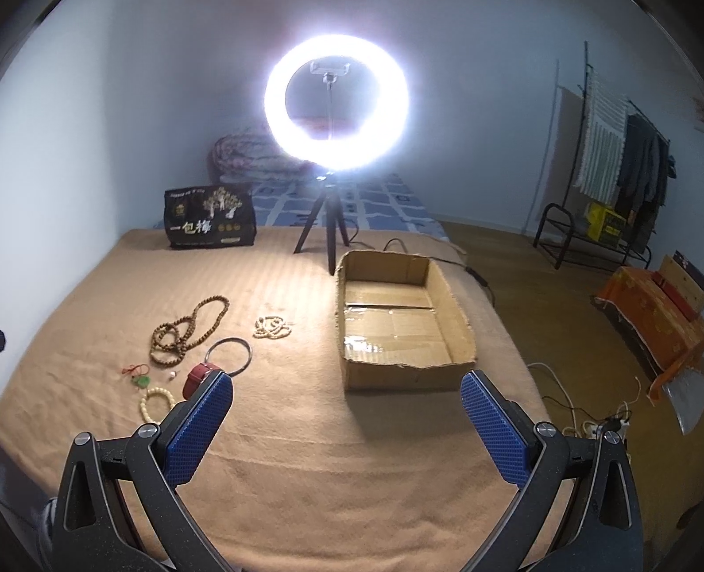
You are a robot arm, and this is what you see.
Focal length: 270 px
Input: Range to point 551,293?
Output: 1184 mm
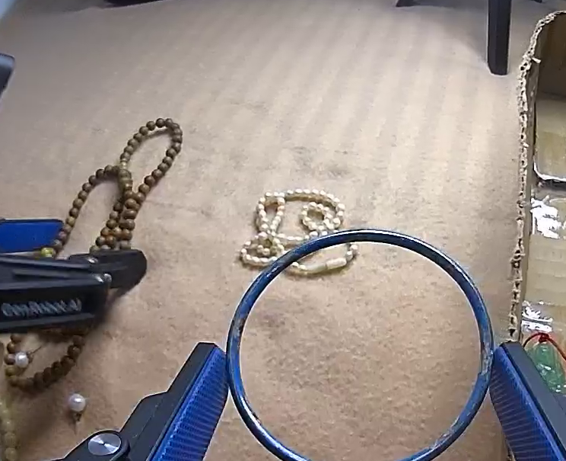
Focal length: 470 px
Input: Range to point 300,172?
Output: 261 mm
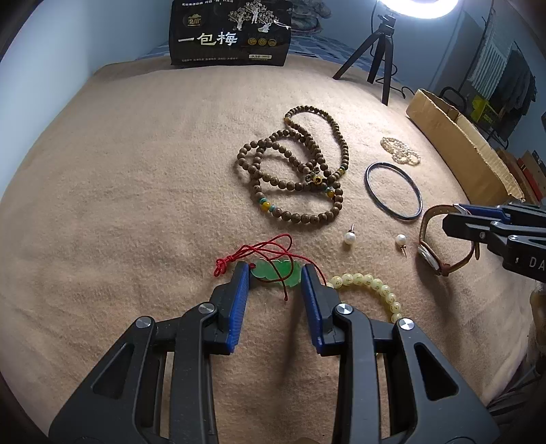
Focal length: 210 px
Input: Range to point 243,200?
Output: 148 mm
